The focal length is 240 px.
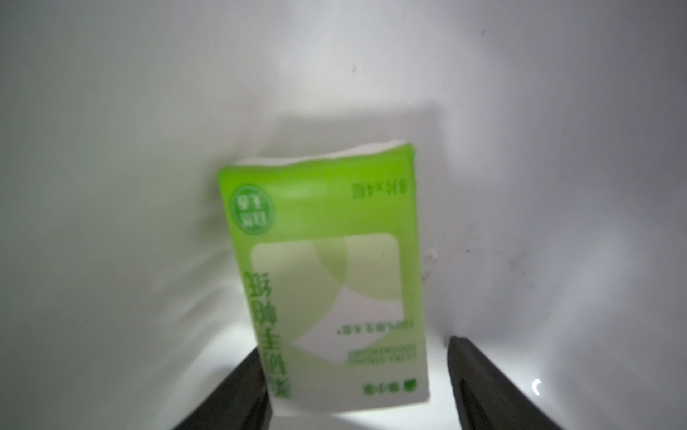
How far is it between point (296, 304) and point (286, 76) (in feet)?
0.210

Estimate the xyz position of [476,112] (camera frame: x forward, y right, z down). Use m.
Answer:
(0.080, 0.041, -0.032)

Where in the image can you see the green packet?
(326, 260)

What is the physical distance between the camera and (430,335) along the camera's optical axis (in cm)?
10.7

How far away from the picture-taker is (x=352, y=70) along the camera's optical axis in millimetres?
76

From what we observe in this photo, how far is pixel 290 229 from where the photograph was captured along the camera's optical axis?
0.065 metres

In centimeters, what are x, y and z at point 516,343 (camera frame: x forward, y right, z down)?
(10.5, 7.1, 5.2)

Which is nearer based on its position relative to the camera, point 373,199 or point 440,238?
point 373,199

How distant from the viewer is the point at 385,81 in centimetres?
7.7

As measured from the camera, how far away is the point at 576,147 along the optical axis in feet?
0.269

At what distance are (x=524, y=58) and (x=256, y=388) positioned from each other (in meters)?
0.128

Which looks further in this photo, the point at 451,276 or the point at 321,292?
the point at 451,276

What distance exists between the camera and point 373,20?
73 mm

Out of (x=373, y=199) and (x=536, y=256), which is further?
(x=536, y=256)

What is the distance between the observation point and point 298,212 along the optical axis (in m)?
0.064

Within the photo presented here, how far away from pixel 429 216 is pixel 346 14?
0.068 metres

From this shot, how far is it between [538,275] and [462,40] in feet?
0.285

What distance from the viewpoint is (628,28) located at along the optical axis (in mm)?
73
